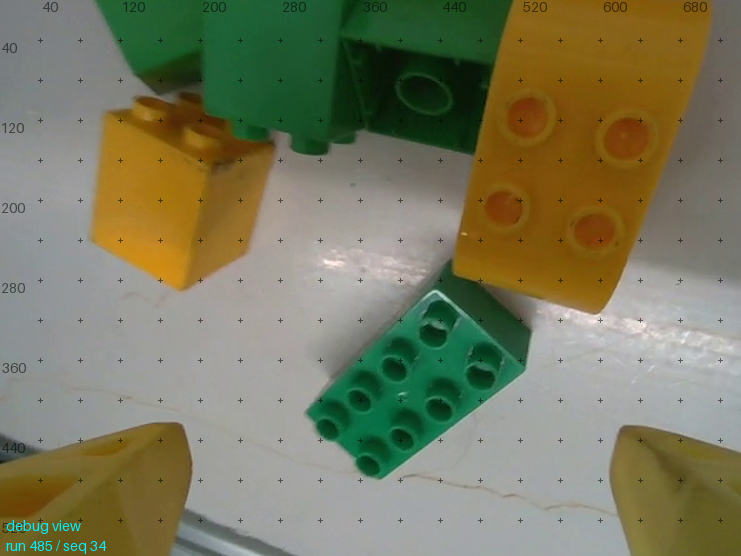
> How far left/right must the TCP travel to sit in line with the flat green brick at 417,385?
0.004 m to the right
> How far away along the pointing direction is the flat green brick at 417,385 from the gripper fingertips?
~0.042 m
